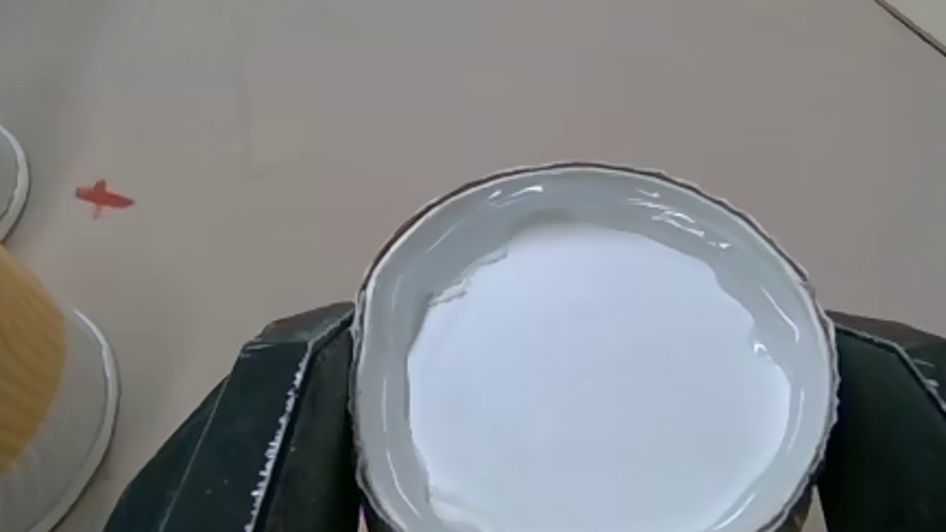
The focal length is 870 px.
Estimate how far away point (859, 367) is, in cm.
8.6
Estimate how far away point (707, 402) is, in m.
0.085
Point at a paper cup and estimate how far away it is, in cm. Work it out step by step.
Pixel: (596, 380)
Endpoints: (356, 420), (822, 446)
Size in the image = √((822 - 356)² + (446 - 420)²) = 467 px
Physical size ≈ 4.4 cm
Distance = focal length × physical size / size in the image = 870 × 4.4 / 467 = 8.2 cm
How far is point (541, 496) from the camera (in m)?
0.080
